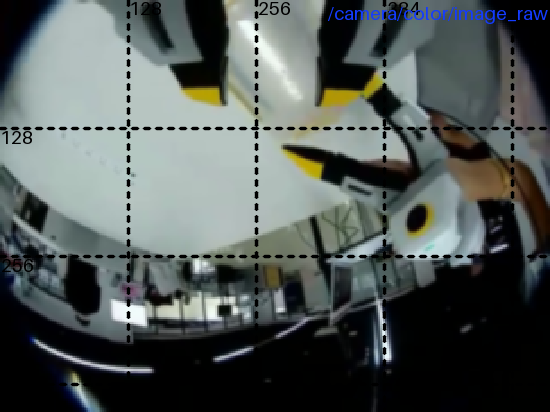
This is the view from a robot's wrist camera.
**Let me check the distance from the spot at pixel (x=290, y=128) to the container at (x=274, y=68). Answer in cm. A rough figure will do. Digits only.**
11

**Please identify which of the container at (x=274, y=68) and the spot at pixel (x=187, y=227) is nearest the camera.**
container at (x=274, y=68)

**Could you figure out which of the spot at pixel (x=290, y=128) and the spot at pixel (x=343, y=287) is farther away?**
spot at pixel (x=343, y=287)

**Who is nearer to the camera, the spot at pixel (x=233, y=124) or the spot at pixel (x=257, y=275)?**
spot at pixel (x=233, y=124)

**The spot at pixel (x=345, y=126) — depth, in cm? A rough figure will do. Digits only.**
29

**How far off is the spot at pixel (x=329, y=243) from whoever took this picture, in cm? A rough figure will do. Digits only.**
354

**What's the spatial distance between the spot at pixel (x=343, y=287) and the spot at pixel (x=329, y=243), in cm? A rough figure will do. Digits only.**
314

